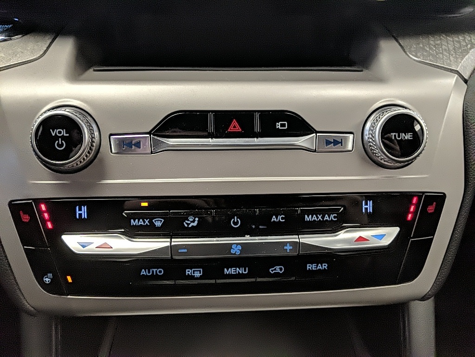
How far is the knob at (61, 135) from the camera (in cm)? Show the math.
Edges: (30, 139), (100, 139)
Physical size ~ 4.1 cm
Size in pixels = 100 - 30 = 70 px
Focal length ~ 360 px
Depth = focal length * physical size / size in pixels = 360 * 4.1 / 70 = 21.1 cm
